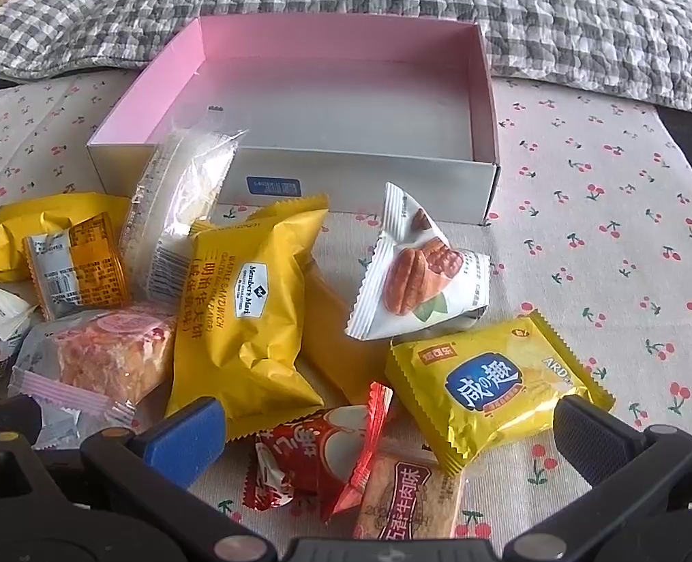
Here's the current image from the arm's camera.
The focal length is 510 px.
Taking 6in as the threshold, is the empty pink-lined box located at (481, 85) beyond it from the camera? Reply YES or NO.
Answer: YES
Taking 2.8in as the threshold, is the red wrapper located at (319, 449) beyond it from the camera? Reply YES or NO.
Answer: YES
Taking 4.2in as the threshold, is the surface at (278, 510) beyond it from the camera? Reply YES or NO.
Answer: YES
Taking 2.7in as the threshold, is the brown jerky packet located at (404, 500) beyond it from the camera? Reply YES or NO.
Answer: YES
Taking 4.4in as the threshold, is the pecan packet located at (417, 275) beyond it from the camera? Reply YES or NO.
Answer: YES
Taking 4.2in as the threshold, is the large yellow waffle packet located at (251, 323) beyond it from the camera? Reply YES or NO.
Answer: YES
